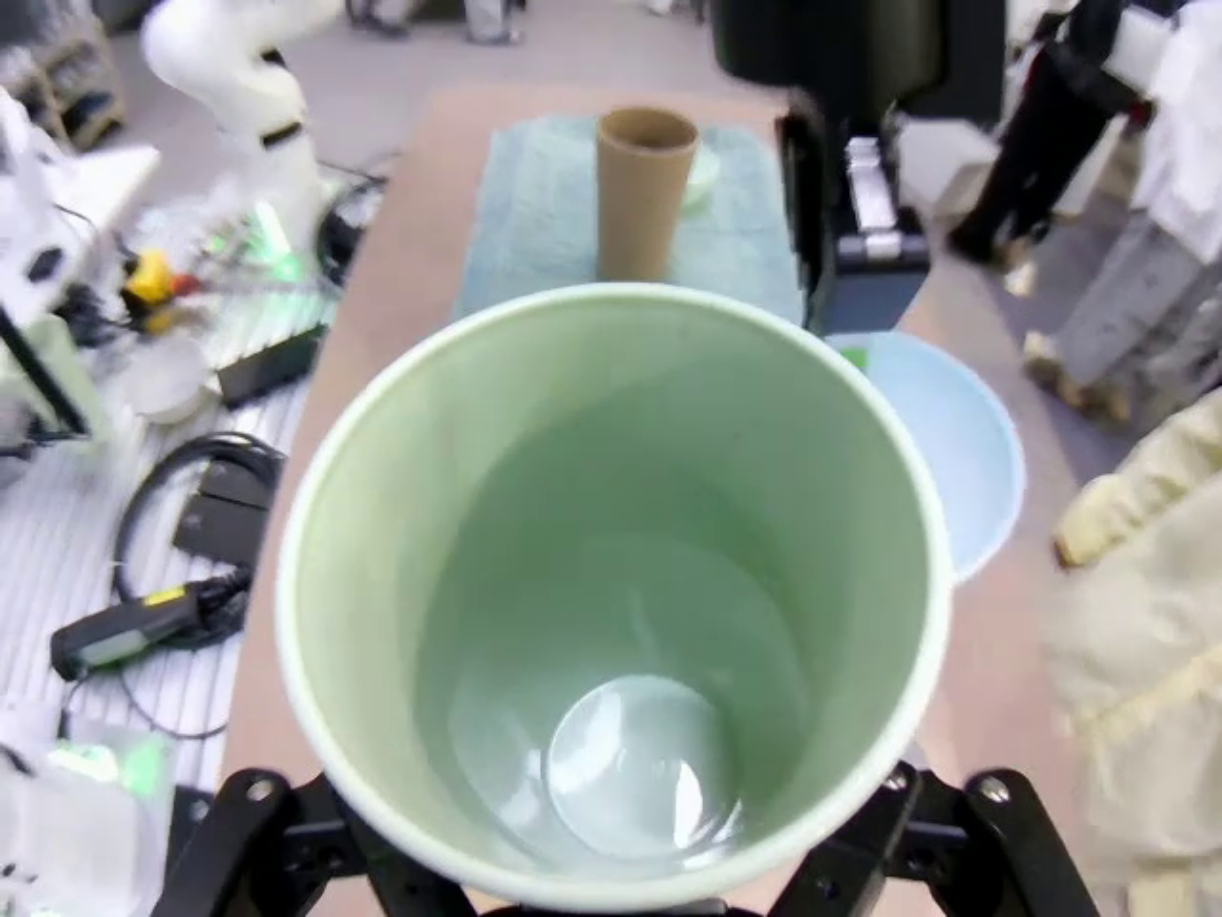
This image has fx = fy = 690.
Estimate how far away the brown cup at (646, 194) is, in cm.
56.7
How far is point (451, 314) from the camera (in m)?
0.604
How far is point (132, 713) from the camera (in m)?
0.507
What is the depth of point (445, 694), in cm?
14.3
